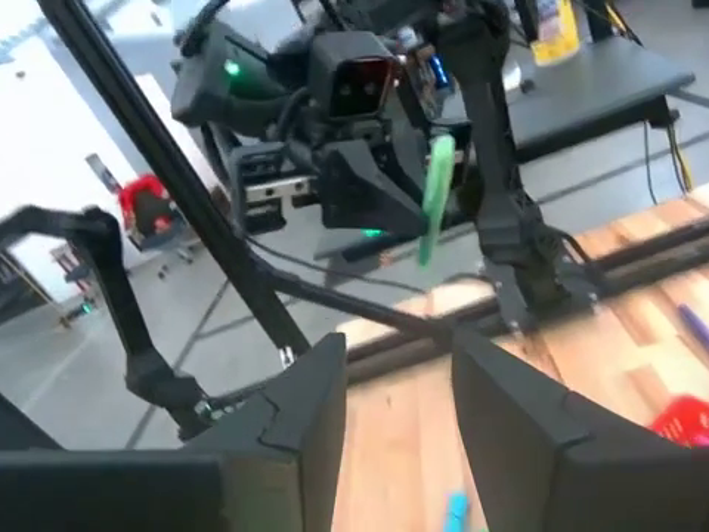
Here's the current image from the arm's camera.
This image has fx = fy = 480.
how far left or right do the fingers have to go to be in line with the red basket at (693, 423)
Right: 28.4 cm

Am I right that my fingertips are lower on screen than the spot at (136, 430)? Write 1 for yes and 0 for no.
0

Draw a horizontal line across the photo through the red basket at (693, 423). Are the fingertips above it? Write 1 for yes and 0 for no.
1

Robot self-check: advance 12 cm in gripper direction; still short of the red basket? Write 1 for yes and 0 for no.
1

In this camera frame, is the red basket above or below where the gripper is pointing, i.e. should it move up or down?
Down

